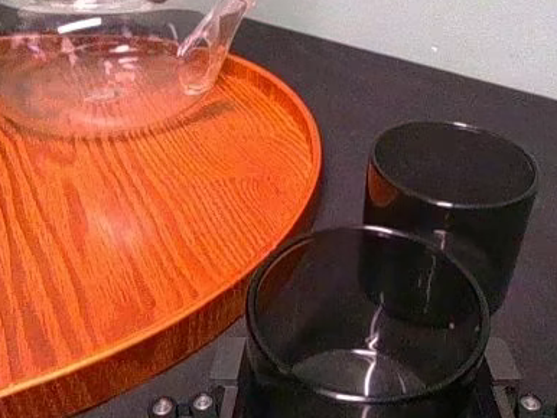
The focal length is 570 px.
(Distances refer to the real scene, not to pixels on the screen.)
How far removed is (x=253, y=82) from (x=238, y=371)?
0.906 feet

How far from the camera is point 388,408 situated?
0.469 feet

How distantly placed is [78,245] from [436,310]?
0.165m

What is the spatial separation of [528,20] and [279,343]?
0.338 metres

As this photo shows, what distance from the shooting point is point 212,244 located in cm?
26.5

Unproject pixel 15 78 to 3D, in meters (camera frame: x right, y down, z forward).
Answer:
(-0.143, -0.072, 0.323)

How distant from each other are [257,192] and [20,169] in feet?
0.423

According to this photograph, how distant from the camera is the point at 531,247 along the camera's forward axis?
0.874 ft

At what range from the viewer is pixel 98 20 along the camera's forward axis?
1.017 feet

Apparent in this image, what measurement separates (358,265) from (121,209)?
14.5 centimetres

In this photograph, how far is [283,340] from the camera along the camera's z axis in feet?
0.618

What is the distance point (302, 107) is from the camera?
1.145ft

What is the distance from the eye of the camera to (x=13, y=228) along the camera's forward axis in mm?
277

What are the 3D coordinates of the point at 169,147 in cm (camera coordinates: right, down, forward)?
(-6.2, -3.6, 33.8)

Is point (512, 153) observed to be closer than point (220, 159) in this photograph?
Yes

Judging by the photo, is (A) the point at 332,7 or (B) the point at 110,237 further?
(A) the point at 332,7

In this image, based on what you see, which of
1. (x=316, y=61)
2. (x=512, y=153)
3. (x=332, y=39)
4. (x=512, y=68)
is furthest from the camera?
(x=332, y=39)

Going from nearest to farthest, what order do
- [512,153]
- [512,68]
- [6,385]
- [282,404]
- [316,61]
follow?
[282,404], [6,385], [512,153], [512,68], [316,61]

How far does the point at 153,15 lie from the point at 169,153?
0.077 metres

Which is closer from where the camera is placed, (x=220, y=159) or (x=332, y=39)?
(x=220, y=159)

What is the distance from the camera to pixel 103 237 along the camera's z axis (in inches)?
10.66

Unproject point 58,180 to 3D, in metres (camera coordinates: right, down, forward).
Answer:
(-0.114, -0.015, 0.310)

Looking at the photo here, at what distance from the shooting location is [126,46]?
0.316 m
